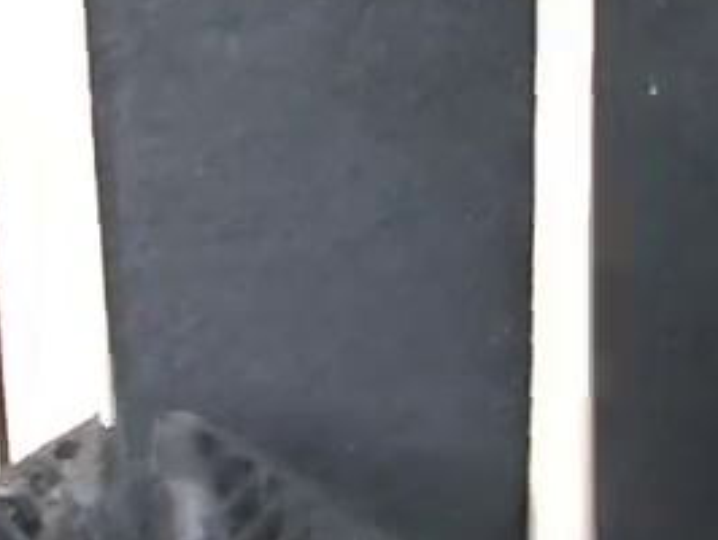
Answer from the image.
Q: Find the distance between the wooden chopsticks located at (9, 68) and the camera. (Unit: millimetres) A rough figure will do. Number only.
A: 132
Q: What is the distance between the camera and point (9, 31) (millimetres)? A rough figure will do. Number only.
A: 132
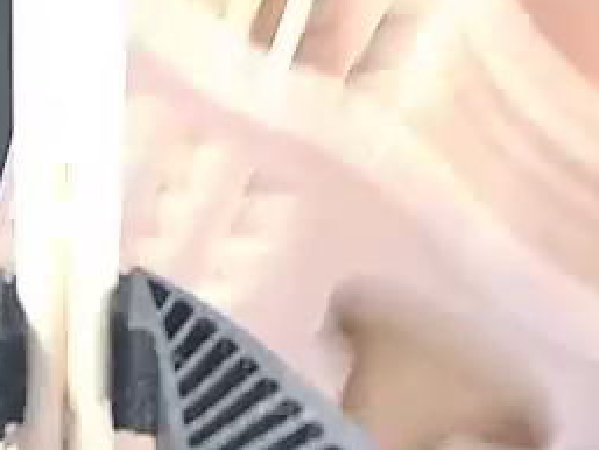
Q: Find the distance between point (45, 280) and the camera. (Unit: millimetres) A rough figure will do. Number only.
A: 124
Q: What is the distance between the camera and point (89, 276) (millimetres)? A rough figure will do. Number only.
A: 126
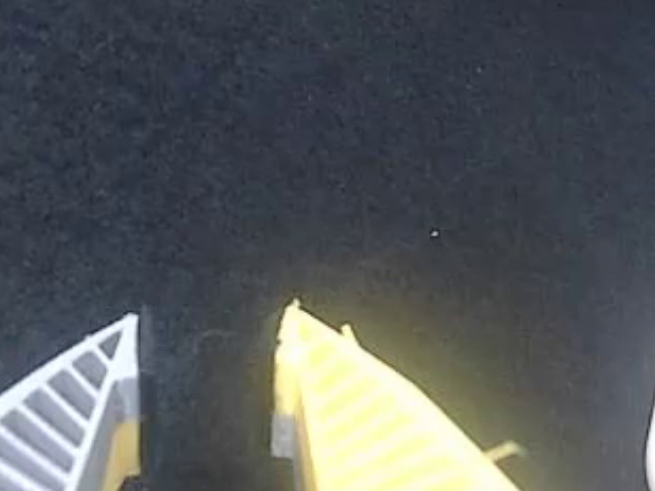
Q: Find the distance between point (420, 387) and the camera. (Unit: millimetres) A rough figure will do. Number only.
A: 212
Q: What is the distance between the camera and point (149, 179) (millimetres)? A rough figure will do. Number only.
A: 202
